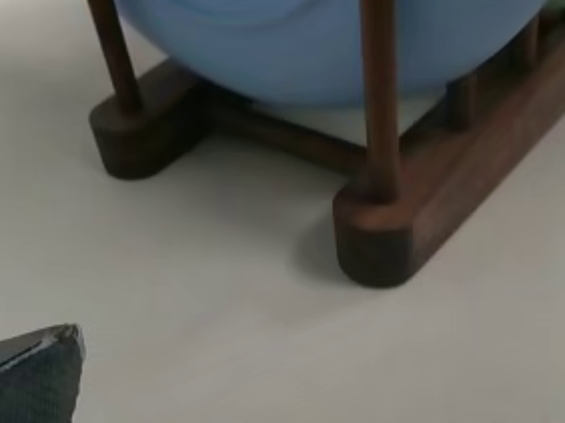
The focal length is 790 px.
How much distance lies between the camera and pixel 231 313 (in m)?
0.20

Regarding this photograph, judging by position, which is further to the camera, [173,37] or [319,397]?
[173,37]

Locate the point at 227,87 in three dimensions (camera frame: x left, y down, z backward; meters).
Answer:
(0.016, -0.036, -0.240)

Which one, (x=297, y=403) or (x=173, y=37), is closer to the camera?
(x=297, y=403)

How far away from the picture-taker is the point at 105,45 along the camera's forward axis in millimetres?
239

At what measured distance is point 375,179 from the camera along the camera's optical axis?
0.20 metres

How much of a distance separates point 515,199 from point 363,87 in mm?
67

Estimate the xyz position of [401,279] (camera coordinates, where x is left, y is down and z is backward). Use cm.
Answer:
(-3.0, 1.8, -20.1)

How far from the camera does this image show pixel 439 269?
206 millimetres

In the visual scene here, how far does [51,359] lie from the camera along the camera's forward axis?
0.09 m

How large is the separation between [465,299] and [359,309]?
0.087ft

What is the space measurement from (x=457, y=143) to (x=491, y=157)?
1.2 centimetres

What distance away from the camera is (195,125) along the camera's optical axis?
260mm

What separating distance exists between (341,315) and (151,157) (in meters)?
0.09

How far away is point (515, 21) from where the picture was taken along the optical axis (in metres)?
0.19

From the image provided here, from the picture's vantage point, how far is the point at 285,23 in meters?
0.20

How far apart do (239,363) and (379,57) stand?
7.7 cm

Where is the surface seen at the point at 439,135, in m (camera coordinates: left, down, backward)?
(-0.043, -0.021, -0.220)

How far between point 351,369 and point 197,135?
11.0cm

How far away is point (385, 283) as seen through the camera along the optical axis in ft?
0.66
